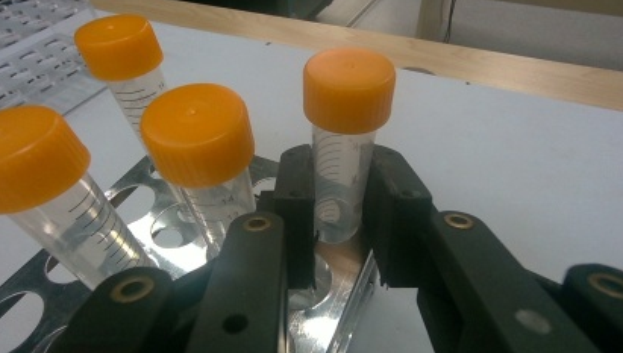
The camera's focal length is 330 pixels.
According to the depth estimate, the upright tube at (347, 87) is 2.4 in from the camera.
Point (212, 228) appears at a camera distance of 3.0 in.
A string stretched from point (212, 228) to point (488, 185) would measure 7.5 in.
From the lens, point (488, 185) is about 8.2 in away.
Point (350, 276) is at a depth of 3.7 in.
